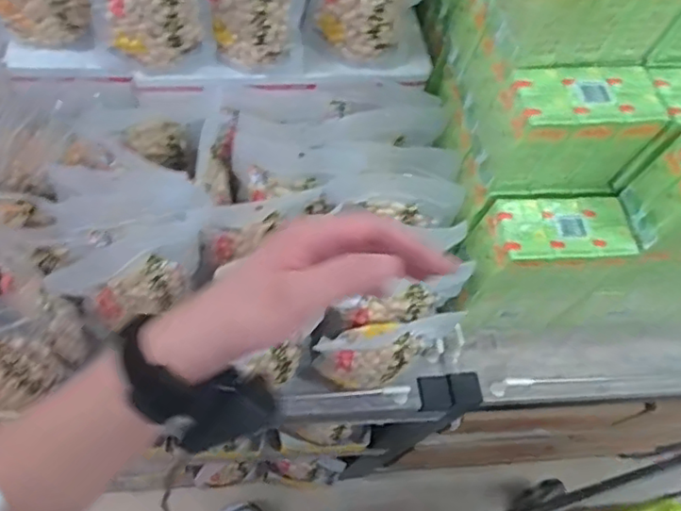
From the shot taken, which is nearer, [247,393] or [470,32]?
[247,393]

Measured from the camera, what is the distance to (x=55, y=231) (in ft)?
2.091

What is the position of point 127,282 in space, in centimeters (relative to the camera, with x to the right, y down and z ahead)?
(-24.7, 3.1, 66.0)

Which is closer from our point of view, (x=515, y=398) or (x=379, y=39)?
(x=379, y=39)

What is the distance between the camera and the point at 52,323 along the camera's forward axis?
64.3 centimetres

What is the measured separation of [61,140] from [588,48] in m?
0.627

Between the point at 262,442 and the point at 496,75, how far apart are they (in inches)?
29.89

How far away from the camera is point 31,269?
0.674 meters

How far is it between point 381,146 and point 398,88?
0.273 ft

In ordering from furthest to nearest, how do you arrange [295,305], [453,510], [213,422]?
[453,510]
[213,422]
[295,305]

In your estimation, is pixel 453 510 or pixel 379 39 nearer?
pixel 379 39

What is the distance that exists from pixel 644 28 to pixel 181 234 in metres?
0.539

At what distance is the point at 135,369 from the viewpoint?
339 millimetres

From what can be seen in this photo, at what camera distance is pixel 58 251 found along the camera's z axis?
2.149 ft

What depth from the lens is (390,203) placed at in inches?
29.69

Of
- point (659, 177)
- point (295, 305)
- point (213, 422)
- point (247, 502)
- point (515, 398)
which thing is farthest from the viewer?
point (247, 502)

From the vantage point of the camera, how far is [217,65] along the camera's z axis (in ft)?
2.515

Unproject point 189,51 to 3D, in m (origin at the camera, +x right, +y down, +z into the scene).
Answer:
(-0.195, -0.263, 0.725)

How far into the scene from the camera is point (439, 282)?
71.0 centimetres

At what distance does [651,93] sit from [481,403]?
1.451 feet

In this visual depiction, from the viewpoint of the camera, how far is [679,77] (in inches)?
25.77

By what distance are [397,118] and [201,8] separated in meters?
0.290

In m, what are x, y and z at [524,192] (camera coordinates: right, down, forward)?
(0.214, -0.074, 0.707)
